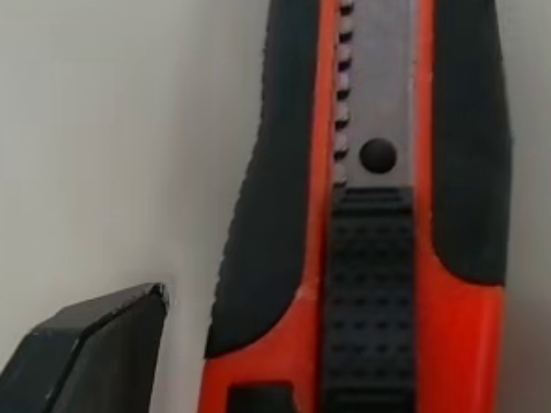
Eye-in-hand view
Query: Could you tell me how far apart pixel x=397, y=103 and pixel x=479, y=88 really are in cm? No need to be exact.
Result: approximately 1 cm
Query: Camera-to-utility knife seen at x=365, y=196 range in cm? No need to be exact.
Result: approximately 10 cm
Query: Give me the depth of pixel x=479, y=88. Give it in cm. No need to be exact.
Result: approximately 10 cm
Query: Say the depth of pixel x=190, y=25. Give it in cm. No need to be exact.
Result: approximately 13 cm
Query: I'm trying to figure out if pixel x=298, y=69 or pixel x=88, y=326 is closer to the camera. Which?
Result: pixel x=88, y=326
